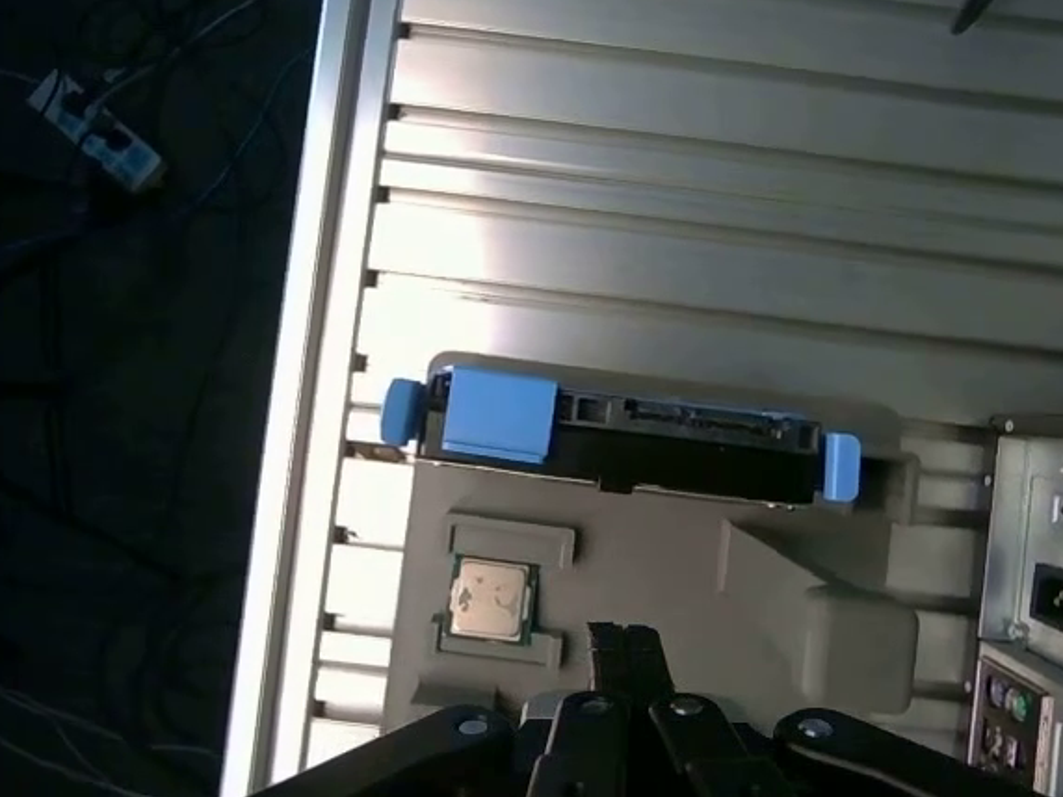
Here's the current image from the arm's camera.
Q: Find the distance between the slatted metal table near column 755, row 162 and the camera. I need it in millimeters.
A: The depth is 347 mm.
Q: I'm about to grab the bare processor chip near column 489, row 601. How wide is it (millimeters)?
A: It's about 36 mm across.
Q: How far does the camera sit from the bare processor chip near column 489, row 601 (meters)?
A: I'd estimate 0.321 m.
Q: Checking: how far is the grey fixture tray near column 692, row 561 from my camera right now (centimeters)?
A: That's 33.2 cm.
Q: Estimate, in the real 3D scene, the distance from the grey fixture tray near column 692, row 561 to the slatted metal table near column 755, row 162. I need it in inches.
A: They're about 7.4 in apart.
